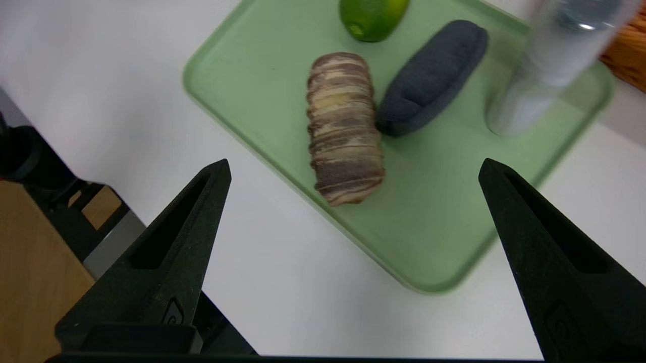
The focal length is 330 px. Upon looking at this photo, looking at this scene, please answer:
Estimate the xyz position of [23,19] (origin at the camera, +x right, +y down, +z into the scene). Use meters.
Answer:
(-0.448, -0.244, 0.484)

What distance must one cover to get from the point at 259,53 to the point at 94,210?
380 mm

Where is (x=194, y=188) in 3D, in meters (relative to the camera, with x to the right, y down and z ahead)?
(-0.040, 0.001, 0.100)

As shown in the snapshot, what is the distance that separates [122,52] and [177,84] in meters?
0.106

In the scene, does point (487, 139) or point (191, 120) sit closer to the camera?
point (487, 139)

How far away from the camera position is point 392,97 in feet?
0.923

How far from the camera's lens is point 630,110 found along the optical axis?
11.51 inches

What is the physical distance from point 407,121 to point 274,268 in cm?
18.8

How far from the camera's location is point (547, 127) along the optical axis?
0.301 meters

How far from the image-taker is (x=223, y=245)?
34.2 cm

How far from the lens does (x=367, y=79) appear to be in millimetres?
317

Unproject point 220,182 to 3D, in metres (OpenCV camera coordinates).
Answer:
(-0.035, 0.000, 0.109)

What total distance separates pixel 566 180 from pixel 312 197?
23.3cm

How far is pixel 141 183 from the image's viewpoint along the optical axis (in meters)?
0.380

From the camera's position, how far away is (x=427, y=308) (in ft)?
0.948

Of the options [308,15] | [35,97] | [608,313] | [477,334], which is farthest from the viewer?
[35,97]

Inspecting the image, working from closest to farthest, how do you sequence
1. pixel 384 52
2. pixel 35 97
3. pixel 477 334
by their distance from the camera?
pixel 477 334
pixel 384 52
pixel 35 97

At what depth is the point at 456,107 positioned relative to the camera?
322 millimetres

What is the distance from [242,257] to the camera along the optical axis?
0.335m

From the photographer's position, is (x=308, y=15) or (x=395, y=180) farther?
(x=308, y=15)

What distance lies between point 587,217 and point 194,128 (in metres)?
0.404

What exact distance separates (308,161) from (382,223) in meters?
0.098

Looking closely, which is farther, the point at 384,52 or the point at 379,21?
the point at 384,52
